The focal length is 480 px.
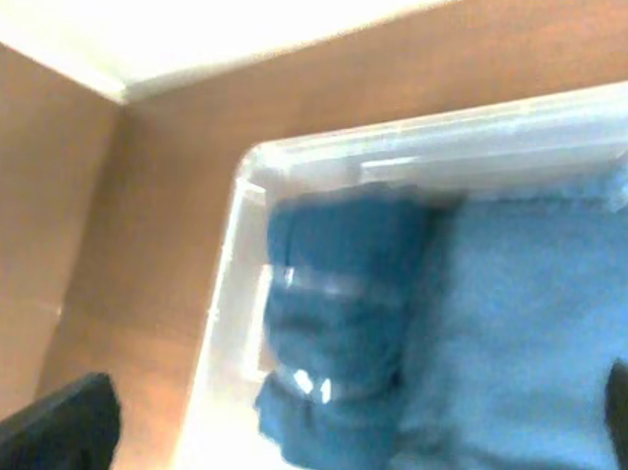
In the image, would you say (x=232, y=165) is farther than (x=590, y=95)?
Yes

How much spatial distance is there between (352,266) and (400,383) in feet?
0.28

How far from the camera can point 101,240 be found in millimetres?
826

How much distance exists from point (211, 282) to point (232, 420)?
247 mm

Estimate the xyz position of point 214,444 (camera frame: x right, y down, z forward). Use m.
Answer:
(-0.075, 0.159, 0.375)

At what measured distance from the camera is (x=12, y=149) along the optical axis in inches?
32.00

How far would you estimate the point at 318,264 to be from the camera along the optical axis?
1.098ft

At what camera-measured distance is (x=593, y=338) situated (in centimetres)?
25.7

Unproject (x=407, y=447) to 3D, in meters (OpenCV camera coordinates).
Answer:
(0.061, 0.137, 0.310)

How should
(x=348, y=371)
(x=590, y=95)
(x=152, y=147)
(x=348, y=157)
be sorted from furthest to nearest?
(x=152, y=147) > (x=348, y=157) > (x=348, y=371) > (x=590, y=95)

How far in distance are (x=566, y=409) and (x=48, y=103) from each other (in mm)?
901

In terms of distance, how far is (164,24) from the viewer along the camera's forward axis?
2.270ft

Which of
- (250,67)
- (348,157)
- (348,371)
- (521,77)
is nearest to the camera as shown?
(348,371)

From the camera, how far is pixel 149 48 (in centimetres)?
76.6

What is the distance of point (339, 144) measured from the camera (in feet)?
1.19

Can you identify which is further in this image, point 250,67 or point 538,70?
point 250,67

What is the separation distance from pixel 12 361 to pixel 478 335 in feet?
2.65

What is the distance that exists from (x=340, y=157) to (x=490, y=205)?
0.413 feet

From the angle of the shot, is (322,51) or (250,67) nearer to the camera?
(322,51)

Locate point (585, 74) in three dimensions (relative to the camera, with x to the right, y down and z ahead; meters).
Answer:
(0.221, -0.130, 0.374)

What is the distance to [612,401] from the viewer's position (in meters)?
0.09

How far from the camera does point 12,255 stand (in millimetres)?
817

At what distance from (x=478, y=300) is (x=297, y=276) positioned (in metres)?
0.13
